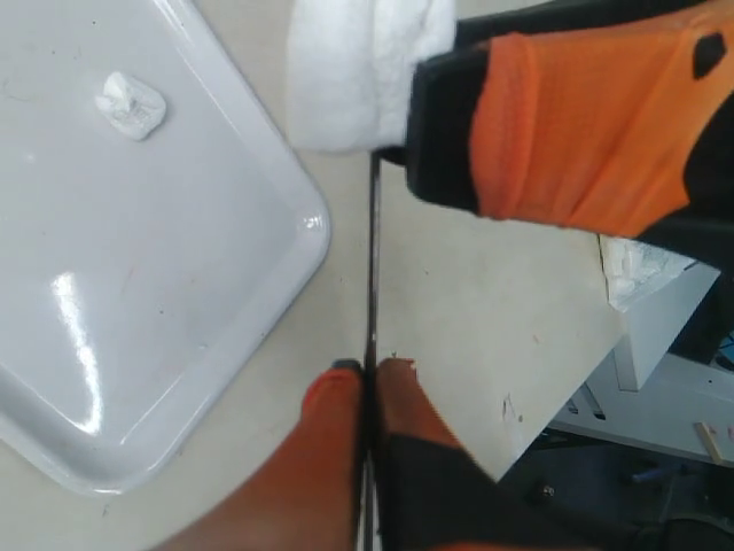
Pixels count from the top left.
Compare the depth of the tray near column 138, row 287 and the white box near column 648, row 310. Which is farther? The white box.
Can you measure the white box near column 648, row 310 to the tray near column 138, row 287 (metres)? ~0.775 m.
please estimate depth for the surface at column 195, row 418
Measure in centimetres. ~27.7 cm.
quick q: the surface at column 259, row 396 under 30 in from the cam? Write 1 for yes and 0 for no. 1
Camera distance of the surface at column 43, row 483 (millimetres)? ~228 mm.
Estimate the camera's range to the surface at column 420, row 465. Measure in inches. ~3.0 in.
